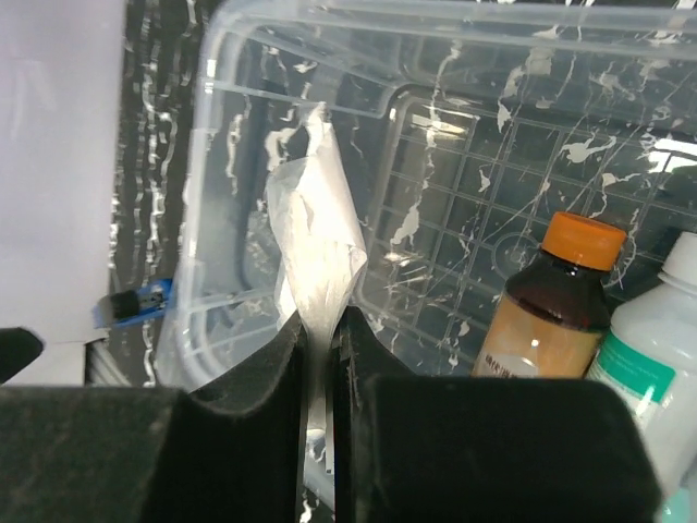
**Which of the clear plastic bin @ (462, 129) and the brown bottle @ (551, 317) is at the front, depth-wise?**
The brown bottle is closer to the camera.

